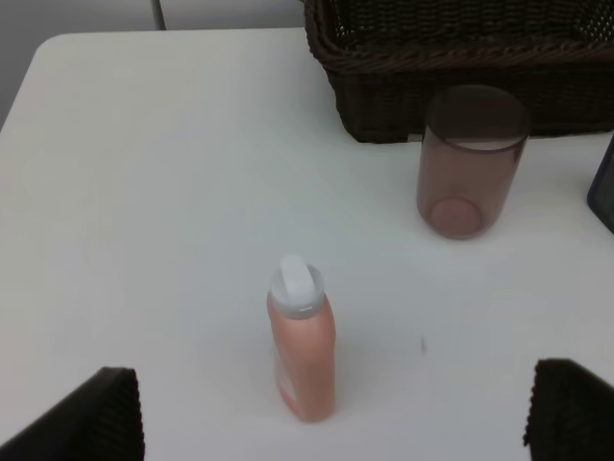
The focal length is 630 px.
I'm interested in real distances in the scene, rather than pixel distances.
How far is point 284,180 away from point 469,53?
172 mm

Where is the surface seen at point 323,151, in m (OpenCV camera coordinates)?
(0.014, -0.067, 0.536)

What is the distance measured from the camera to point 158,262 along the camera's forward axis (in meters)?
0.47

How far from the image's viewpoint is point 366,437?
14.79 inches

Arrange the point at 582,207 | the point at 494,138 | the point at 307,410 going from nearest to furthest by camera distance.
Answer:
the point at 307,410 → the point at 494,138 → the point at 582,207

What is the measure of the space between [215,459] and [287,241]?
0.17 meters

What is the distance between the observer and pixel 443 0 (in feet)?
1.97

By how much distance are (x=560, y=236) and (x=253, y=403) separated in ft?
0.84

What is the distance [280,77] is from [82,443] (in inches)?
21.08

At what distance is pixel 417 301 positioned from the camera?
43.6 centimetres

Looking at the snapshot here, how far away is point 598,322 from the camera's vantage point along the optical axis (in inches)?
16.54

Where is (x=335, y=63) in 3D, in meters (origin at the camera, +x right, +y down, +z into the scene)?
(0.020, -0.121, 0.458)

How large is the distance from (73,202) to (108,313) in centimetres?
11.4

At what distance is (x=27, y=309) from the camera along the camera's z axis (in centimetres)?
44.1

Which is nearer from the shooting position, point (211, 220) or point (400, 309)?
point (400, 309)

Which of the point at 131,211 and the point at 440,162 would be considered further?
the point at 131,211

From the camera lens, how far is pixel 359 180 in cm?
51.3

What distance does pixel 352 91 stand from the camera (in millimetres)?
482

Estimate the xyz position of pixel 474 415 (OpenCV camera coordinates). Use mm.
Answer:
(101, 112, 382)

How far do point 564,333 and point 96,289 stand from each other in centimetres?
32.0

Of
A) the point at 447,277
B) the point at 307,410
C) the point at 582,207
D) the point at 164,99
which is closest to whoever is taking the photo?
the point at 307,410

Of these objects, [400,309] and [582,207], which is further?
[582,207]

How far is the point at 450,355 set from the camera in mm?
408
